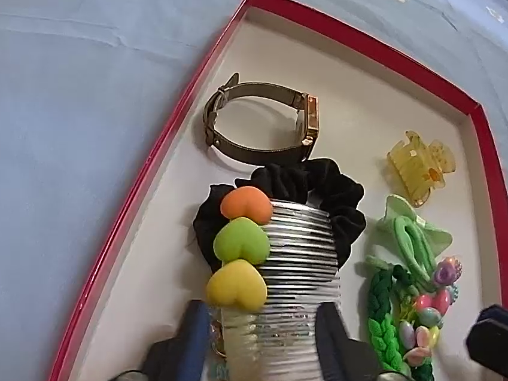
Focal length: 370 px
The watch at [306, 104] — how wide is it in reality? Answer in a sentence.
The estimated width of the watch at [306, 104] is 0.061 meters.
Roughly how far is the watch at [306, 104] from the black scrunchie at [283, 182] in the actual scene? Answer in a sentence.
The vector from the watch at [306, 104] to the black scrunchie at [283, 182] has a length of 0.056 meters.
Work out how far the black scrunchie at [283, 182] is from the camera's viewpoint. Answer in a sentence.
In camera coordinates, the black scrunchie at [283, 182] has a depth of 0.166 meters.
